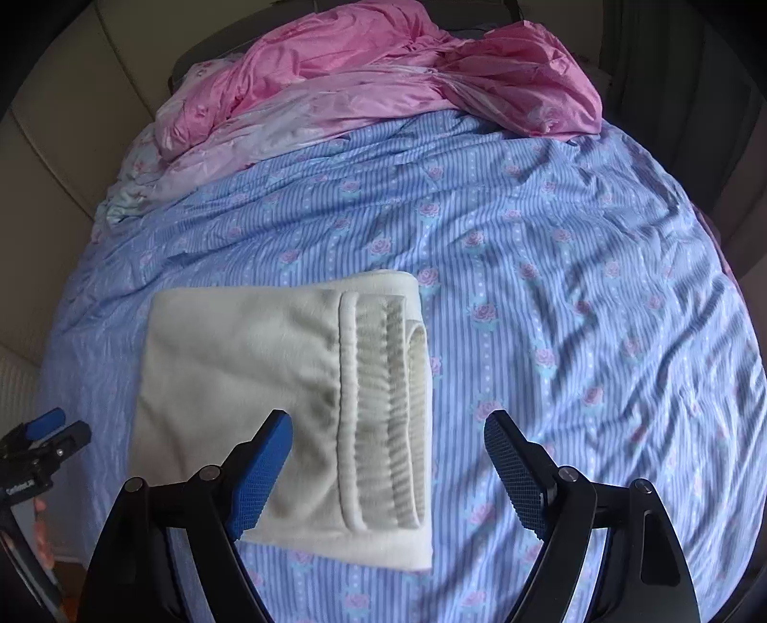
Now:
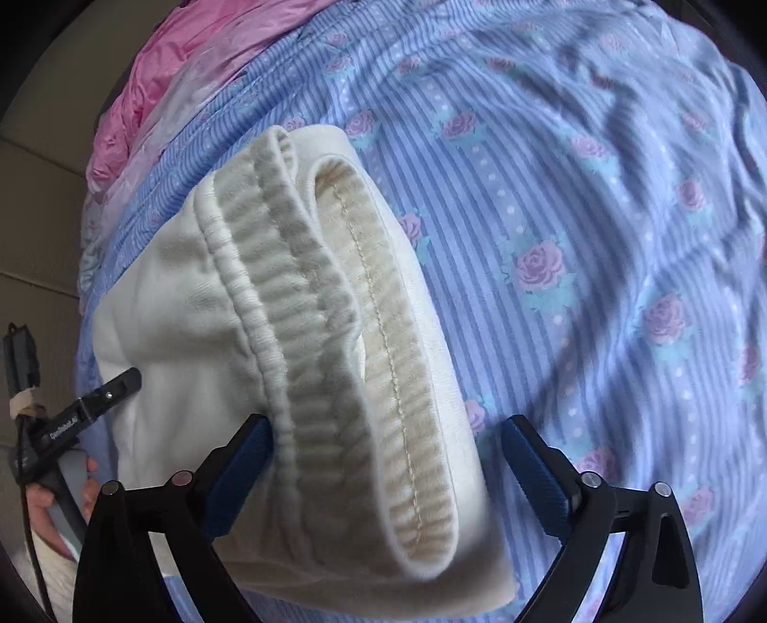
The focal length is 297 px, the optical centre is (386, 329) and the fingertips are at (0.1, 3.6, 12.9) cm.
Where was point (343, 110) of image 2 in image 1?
[419, 253]
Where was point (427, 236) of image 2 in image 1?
[441, 375]
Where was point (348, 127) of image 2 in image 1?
[420, 274]
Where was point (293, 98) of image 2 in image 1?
[388, 214]
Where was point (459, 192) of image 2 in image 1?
[466, 357]
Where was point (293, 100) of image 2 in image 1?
[388, 218]
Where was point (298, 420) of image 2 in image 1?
[361, 448]
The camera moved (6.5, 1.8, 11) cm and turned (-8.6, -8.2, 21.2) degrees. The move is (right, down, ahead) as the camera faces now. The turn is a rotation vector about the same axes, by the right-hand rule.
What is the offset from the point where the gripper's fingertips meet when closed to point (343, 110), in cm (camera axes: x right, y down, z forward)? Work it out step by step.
Same point in image 1: (419, 253)
Lens distortion: too large to triangulate
Depth ≈ 15.9 cm
Right of the camera ≈ -2.9 cm
Down from the camera ≈ -14.9 cm
From the fingertips = (right, down, depth) − fingertips = (-2.9, -14.9, 15.9) − (0.1, 3.6, 12.9) = (-3.0, -18.5, 3.0) cm
Would closing now pinch that exact spot? no
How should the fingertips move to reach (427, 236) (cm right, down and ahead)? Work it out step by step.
Same point in image 1: (441, 375)
Lens distortion: small
Without the rotation = (441, 375) rotated by (8.6, 8.2, -21.2) degrees = (490, 300)
Shift in y = 300 − 236 = 64 px
Pixels from centre = 300 − 329 = -29 px
Depth = (focal length × move down − pixels from centre × move ahead) ÷ shift = (297 × 1.8 − (-29) × 11) ÷ 64 = (534.6 − (-319)) ÷ 64 = 853.6 ÷ 64 = 13.3 cm
Right of the camera ≈ 1.9 cm
Down from the camera ≈ -4.4 cm
From the fingertips = (right, down, depth) − fingertips = (1.9, -4.4, 13.3) − (0.1, 3.6, 12.9) = (1.8, -8.0, 0.4) cm
Would closing now pinch that exact spot? no
